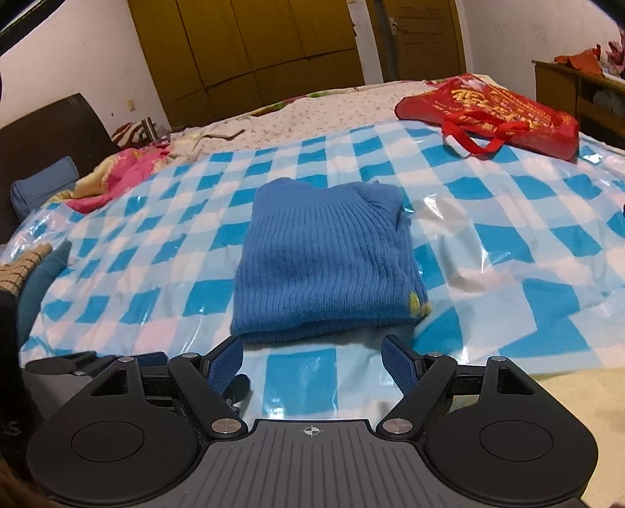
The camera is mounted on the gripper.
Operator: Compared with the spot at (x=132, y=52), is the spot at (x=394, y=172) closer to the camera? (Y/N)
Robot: Y
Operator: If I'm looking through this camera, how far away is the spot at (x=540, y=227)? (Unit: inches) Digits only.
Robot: 10.2
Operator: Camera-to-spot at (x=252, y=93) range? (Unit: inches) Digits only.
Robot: 79.1
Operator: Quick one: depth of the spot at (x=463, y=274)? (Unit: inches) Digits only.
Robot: 9.1
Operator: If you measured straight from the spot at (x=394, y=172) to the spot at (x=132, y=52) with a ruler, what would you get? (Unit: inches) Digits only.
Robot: 99.4
